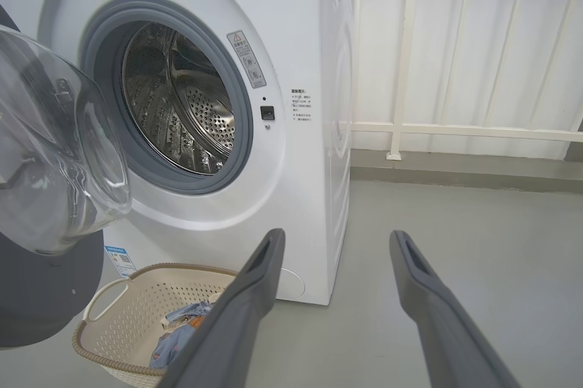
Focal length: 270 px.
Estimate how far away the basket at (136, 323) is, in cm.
46.7
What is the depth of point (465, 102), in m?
1.08
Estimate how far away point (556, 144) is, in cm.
114.7
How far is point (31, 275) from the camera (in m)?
0.26
